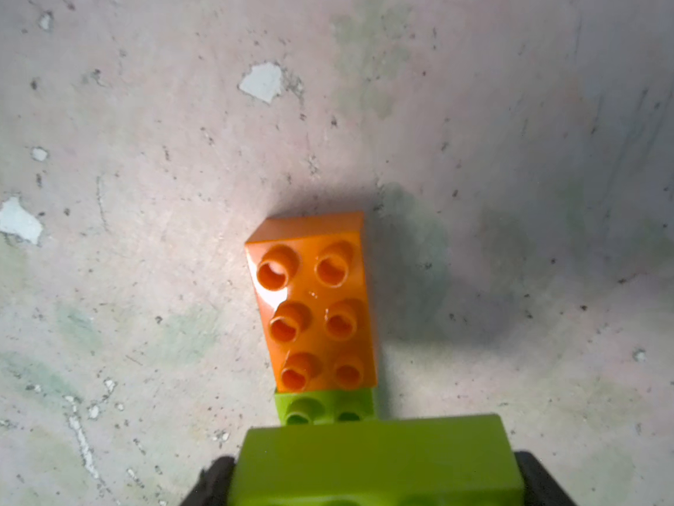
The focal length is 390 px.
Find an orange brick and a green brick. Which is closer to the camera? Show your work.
Orange brick: pixel (302, 253), depth ≈ 10.4 cm
Green brick: pixel (357, 502), depth ≈ 7.4 cm
Comparison: 7.4 < 10.4
Answer: green brick
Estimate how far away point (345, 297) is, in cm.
10.5
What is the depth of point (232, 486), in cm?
7.9
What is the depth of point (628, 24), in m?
0.102
